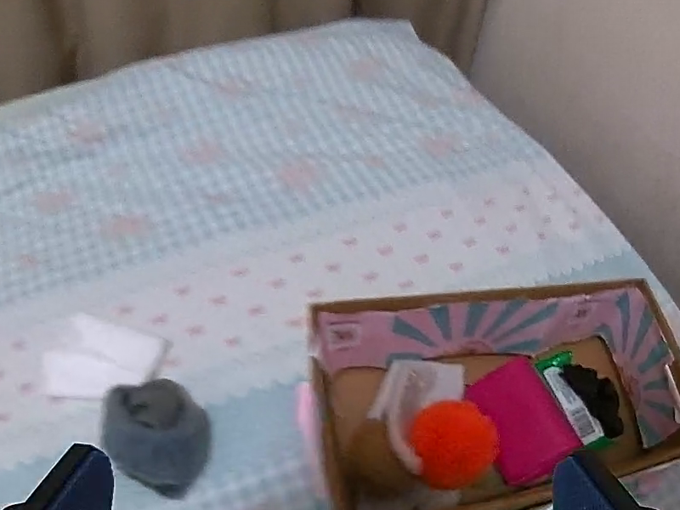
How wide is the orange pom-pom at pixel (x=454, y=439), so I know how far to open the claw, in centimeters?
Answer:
Best guess: 6.5 cm.
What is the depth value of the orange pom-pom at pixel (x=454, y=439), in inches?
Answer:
I'd say 15.5 in.
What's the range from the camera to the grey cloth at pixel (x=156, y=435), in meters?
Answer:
I'd say 0.389 m.
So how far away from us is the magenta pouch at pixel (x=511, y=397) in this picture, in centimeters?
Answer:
Somewhere near 40.9 cm.
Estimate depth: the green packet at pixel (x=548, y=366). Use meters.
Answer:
Roughly 0.438 m from the viewpoint.
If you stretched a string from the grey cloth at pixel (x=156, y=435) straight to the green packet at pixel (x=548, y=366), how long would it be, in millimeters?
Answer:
340 mm
